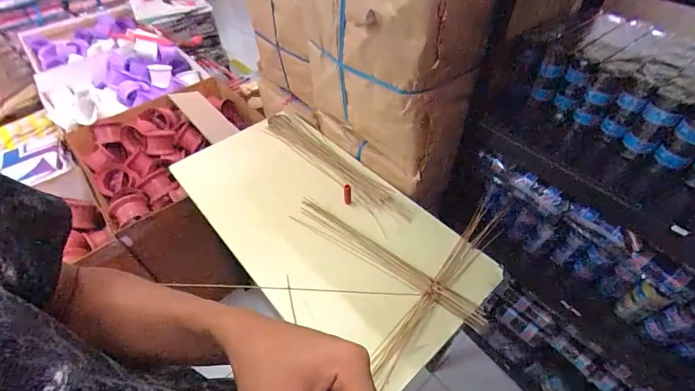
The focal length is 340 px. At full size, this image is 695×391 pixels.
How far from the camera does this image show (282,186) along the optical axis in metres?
0.88

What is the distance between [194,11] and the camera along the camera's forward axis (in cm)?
201.9

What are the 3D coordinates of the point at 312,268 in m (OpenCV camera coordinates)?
(-0.076, 0.156, 0.732)

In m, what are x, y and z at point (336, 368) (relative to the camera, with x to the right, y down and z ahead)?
(-0.007, 0.111, 0.219)

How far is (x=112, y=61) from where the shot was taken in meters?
1.81

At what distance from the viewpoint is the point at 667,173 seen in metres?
0.61

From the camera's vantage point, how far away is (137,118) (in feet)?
4.43

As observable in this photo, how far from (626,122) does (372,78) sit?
48.7 centimetres

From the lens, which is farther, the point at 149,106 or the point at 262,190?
the point at 149,106

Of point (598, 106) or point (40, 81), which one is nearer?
point (598, 106)

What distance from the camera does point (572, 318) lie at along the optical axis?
0.89 m

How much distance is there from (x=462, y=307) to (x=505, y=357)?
0.71 meters

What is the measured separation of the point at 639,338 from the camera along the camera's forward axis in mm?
786

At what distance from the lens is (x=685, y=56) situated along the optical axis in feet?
2.13

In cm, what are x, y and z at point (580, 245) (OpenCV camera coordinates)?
(55.4, 11.9, 81.0)

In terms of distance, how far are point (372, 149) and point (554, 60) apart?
434 mm

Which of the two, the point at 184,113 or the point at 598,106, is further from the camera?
the point at 184,113

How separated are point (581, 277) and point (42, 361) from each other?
39.47 inches

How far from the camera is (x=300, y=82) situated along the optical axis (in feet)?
3.56

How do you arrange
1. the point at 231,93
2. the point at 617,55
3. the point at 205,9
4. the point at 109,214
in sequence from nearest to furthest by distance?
the point at 617,55 → the point at 109,214 → the point at 231,93 → the point at 205,9

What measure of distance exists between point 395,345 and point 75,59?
2.26 meters

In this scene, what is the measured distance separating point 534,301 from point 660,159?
19.46 inches

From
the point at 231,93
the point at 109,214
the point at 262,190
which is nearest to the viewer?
the point at 262,190
